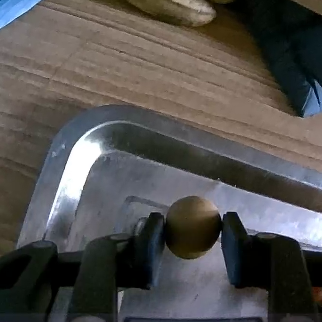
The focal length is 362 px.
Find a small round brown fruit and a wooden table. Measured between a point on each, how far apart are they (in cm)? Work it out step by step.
Small round brown fruit: at (193, 226), depth ~ 13.3 cm
Wooden table: at (117, 61), depth ~ 20.5 cm
Offset across the image ~ 8.9 cm
Depth offset = 20.5 - 13.3 = 7.2 cm
Straight-line distance = sqrt(offset across the image**2 + depth offset**2) = sqrt(8.9**2 + 7.2**2) = 11.4 cm
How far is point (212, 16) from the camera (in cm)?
22.6
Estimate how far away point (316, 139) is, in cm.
23.6
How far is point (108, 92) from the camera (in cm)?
19.6
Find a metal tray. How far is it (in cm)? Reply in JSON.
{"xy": [74, 158], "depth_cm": 16.2}
